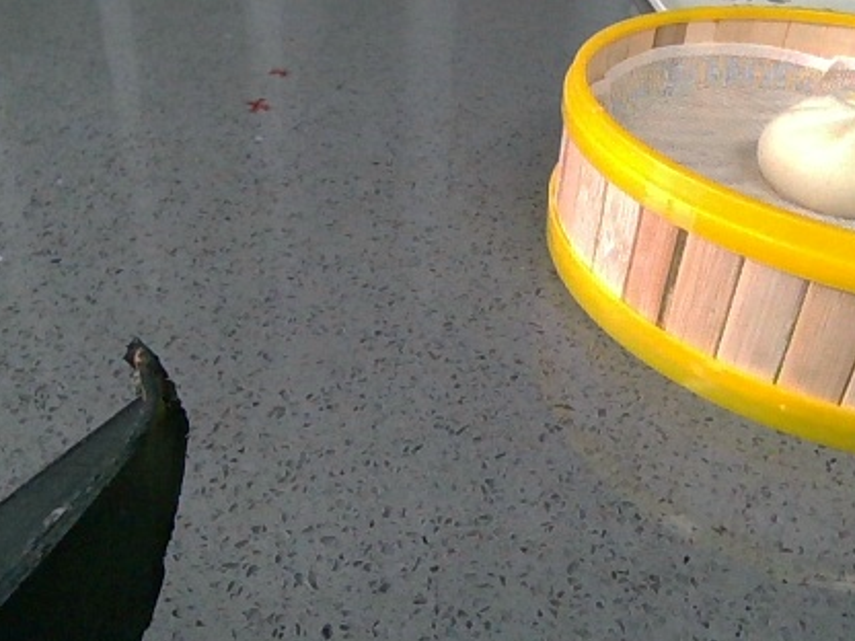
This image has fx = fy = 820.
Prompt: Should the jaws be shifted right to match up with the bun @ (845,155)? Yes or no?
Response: Yes.

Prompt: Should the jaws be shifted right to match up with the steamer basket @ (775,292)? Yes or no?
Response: Yes.

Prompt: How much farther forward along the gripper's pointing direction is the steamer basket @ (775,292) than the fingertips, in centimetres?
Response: 10.8 cm.

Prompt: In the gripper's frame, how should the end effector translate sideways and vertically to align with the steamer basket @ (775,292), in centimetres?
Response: Right: 8.0 cm, down: 5.4 cm.

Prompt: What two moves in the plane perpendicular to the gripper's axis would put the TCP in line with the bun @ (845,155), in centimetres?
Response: Right: 12.9 cm, down: 4.6 cm.

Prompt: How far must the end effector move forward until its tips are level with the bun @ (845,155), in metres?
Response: 0.182 m.

